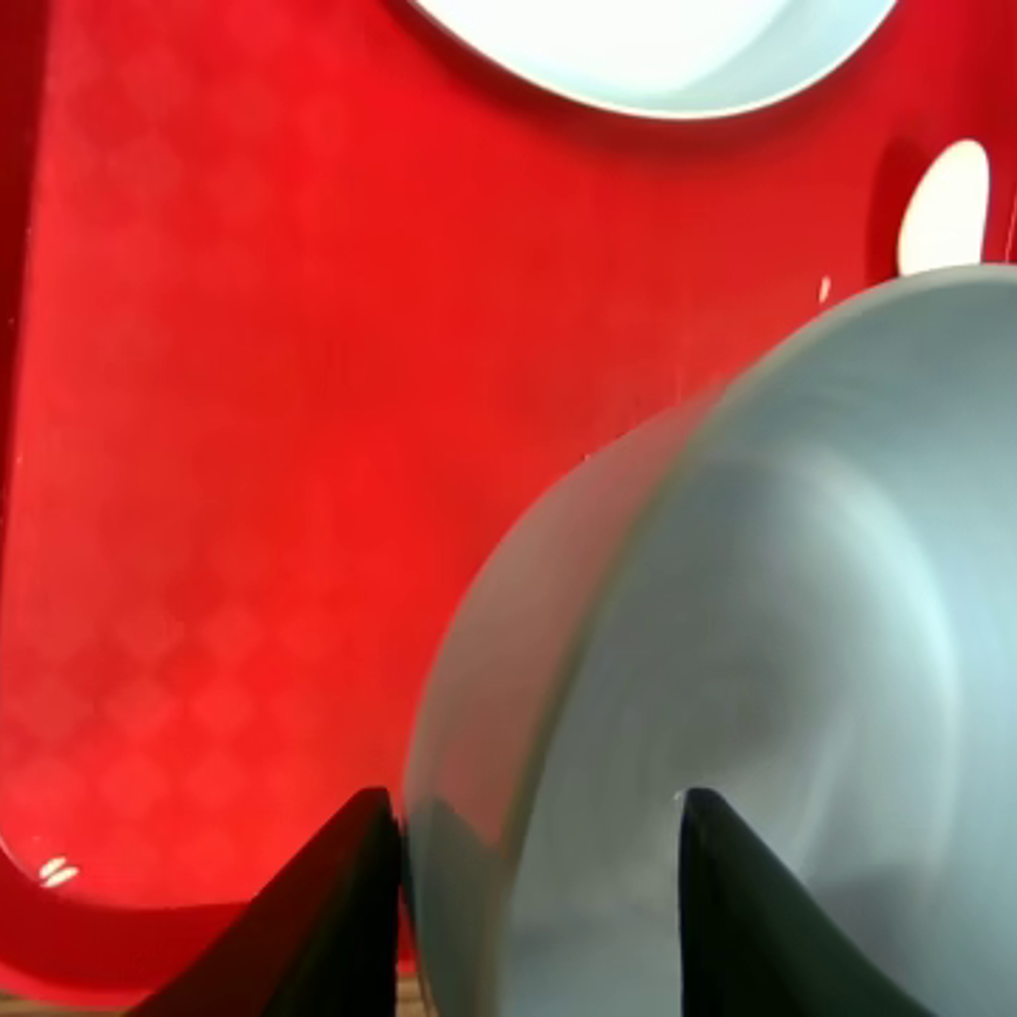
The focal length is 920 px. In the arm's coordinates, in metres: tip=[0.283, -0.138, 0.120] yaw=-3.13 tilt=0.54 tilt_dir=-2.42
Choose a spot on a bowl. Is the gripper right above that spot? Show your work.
Bowl: pixel (882, 651)
Going straight down, the gripper lands at: (309, 595)
Gap right in the picture ≈ 0.066 m
Gap up in the picture ≈ 0.008 m, after correcting for the viewing angle (in raw pixels, the point is below the landing spot)
Picture right, in the arm's axes = (cos(yaw), sin(yaw)) = (cos(-3.13), sin(-3.13)) = (-1.000, -0.012)
Picture up, in the arm's axes = (-sin(yaw), cos(yaw)) = (0.012, -1.000)
Move = gap right × picture right + gap up × picture up = 0.066 × (-1.000, -0.012) + 0.008 × (0.012, -1.000) = (-0.066, -0.009) m
Target = tip + move = (0.283, -0.138) + (-0.066, -0.009) = (0.217, -0.147) m
Distance to move = √((-0.066)² + (-0.009)²) = 0.067 m
Lined up (within 0.02 m)? 0.067 ≥ 0.02, so no
